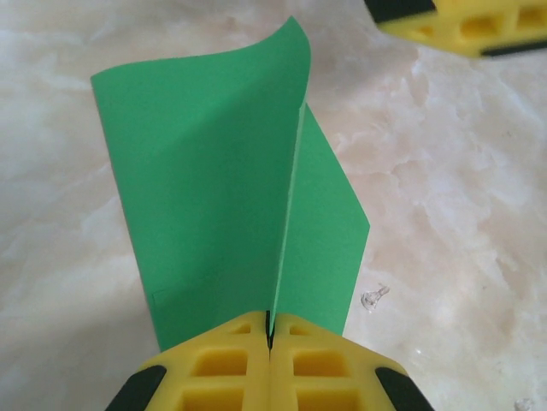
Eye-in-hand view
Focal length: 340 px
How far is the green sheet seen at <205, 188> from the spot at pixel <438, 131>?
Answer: Around 13.7 cm, point to point.
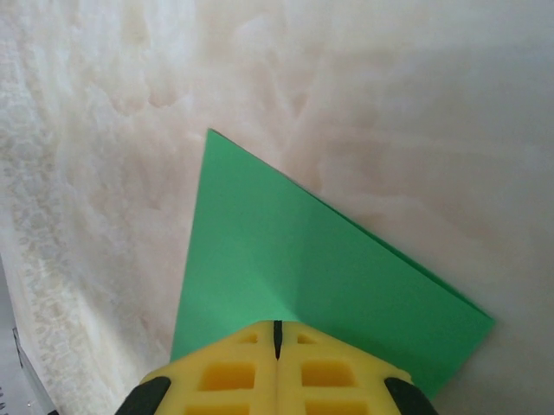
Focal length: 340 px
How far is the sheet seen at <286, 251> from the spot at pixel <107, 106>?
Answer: Around 12.2 cm, point to point.
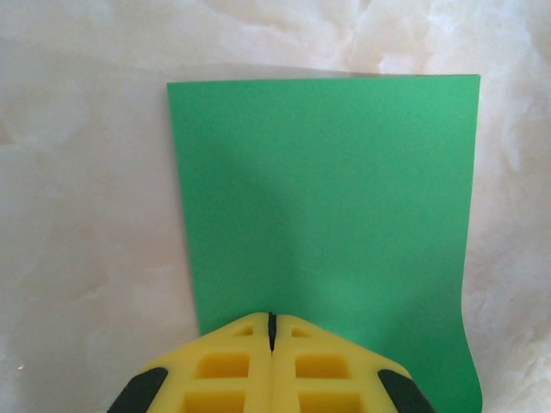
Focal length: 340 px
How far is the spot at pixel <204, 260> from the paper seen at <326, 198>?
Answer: Around 3.6 cm, point to point.
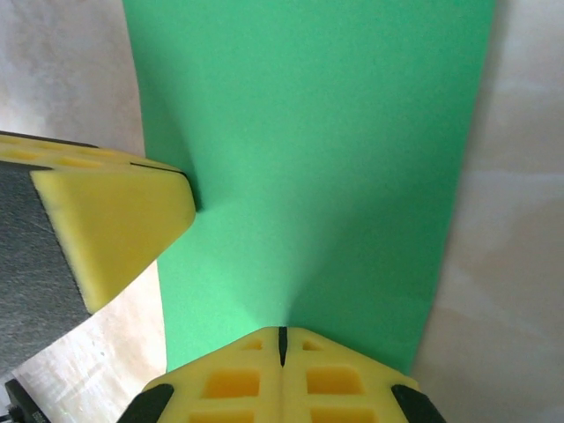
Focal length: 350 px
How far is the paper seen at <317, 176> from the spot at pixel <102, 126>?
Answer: Around 9.3 cm, point to point.
